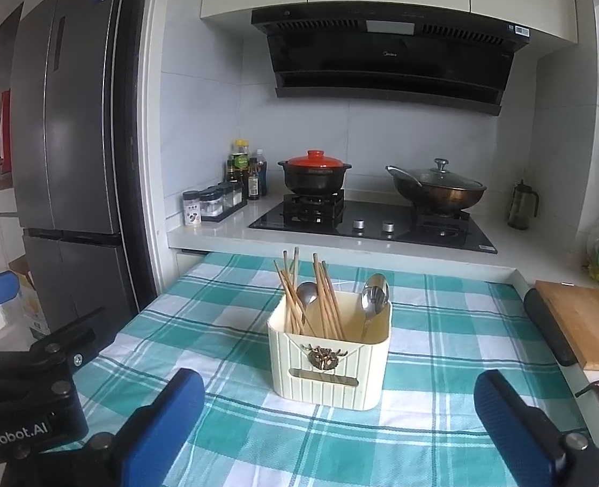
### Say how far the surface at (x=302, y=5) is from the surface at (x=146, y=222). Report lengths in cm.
82.2 centimeters.

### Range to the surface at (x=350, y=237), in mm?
936 millimeters.

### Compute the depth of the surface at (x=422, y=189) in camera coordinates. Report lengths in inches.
36.2 inches.

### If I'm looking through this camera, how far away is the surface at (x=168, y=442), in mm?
84 millimeters.

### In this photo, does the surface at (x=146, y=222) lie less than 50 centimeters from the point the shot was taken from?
No.

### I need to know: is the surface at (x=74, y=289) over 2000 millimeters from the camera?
No.

